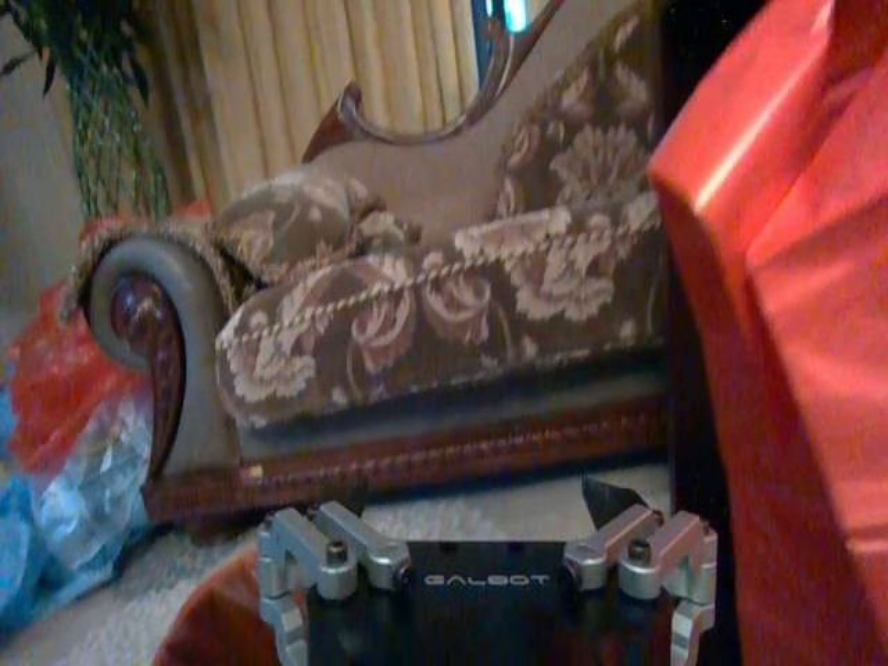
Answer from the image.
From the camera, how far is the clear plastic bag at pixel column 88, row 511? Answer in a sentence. The clear plastic bag at pixel column 88, row 511 sits about 106.7 cm away.
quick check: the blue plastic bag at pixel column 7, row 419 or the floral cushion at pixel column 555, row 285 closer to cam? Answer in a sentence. That would be the floral cushion.
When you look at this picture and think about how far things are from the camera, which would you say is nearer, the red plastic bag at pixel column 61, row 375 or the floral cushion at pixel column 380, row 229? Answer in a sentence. I'd say the red plastic bag.
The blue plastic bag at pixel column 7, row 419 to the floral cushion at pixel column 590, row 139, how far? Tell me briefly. Close to 178.2 cm.
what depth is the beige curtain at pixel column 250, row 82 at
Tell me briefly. About 232.4 cm.
